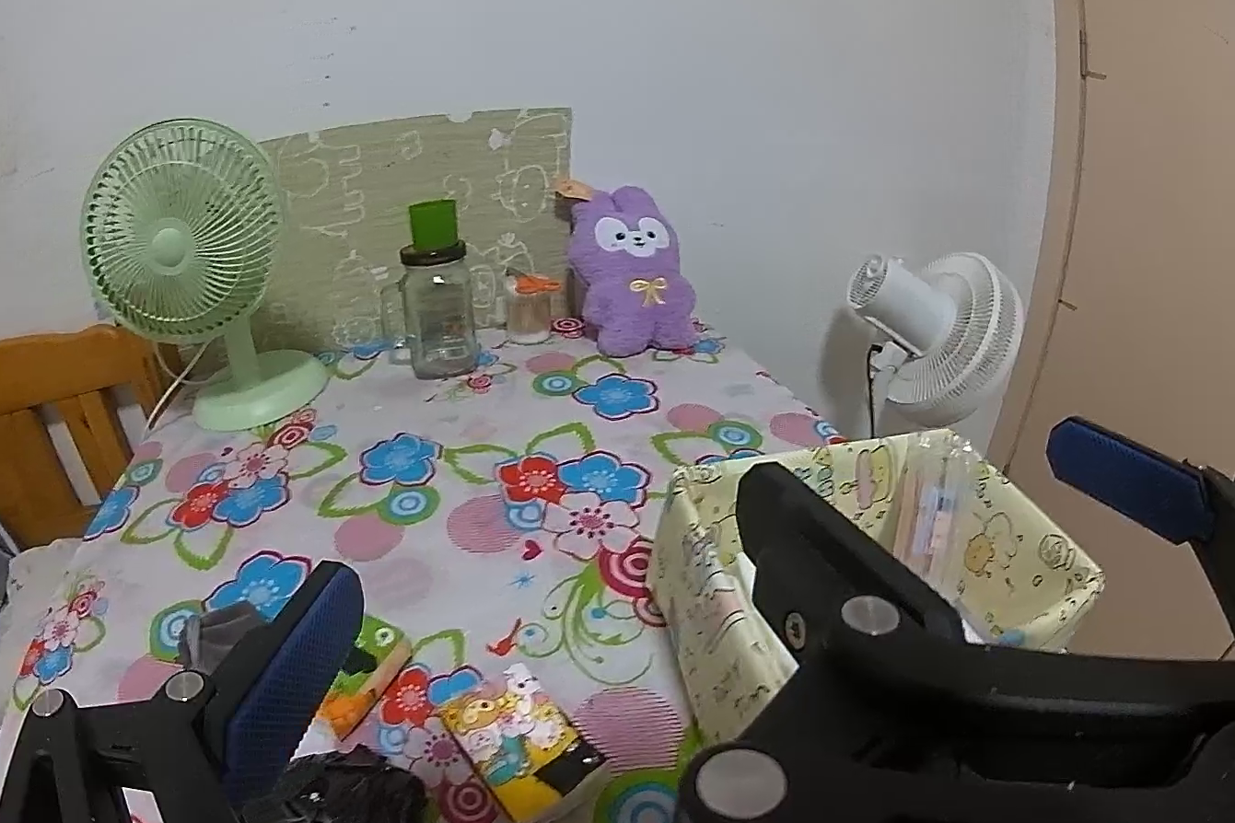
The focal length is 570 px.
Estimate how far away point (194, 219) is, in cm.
37.7
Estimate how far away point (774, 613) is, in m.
0.071
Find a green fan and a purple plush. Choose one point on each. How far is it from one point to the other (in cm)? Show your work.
Green fan: pixel (181, 208), depth ≈ 36.8 cm
Purple plush: pixel (622, 249), depth ≈ 64.1 cm
Difference in the image plane ≈ 38.4 cm
Depth difference = 64.1 - 36.8 = 27.3 cm
Total distance = √(difference in the image plane² + depth difference²) = √(38.4² + 27.3²) = 47.1 cm
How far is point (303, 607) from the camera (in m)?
0.089
